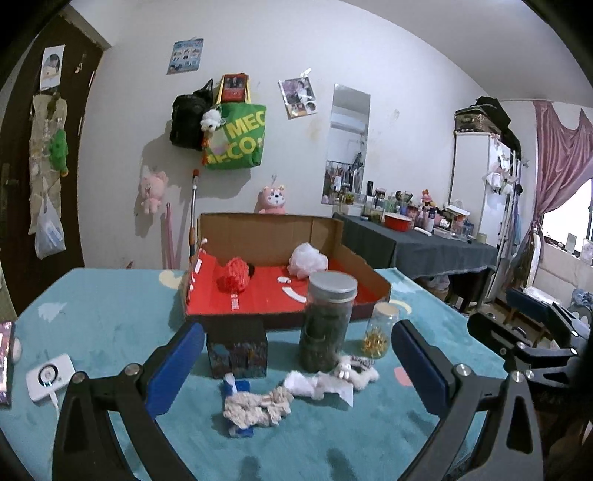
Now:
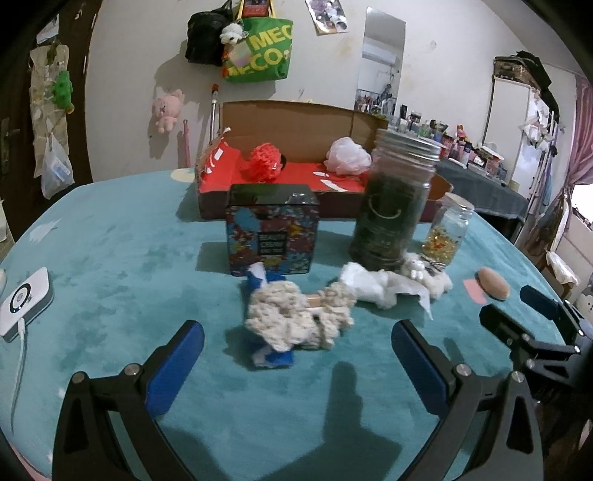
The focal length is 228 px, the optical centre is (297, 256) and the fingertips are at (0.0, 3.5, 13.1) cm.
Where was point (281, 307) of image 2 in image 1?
[242, 406]
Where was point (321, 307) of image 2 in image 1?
[269, 402]
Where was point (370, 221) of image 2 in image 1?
[306, 342]
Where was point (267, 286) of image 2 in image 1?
[234, 393]
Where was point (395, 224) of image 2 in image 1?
[323, 343]
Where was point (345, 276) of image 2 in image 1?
[287, 381]
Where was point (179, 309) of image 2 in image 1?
[181, 401]
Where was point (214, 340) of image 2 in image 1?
[205, 420]
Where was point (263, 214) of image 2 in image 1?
[230, 346]
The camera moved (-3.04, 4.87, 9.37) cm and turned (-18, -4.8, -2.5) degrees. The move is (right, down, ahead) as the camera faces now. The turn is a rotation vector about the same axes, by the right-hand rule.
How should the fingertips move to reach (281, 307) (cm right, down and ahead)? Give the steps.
Match in image 1: (242, 406)
Lens distortion: too large to triangulate
Estimated depth ≈ 11.6 cm
Right of the camera = (x − centre x) × depth / focal length = (281 − 297) × 11.6 / 228 = -0.8 cm
Down from the camera = (y − centre y) × depth / focal length = (307 − 256) × 11.6 / 228 = 2.6 cm
Offset = (right, down, depth) − fingertips = (-0.8, 2.6, 11.6) − (0.0, 3.5, 13.1) = (-0.8, -0.9, -1.5) cm
If I closed now, would that point be between the fingertips? maybe
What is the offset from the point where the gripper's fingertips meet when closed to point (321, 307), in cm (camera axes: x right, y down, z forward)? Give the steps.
Match in image 1: (269, 402)
Lens distortion: too large to triangulate
Estimated depth ≈ 14.0 cm
Right of the camera = (x − centre x) × depth / focal length = (321 − 297) × 14.0 / 228 = 1.5 cm
Down from the camera = (y − centre y) × depth / focal length = (307 − 256) × 14.0 / 228 = 3.1 cm
Offset = (right, down, depth) − fingertips = (1.5, 3.1, 14.0) − (0.0, 3.5, 13.1) = (1.5, -0.4, 0.9) cm
If I closed now, would that point be between the fingertips? maybe
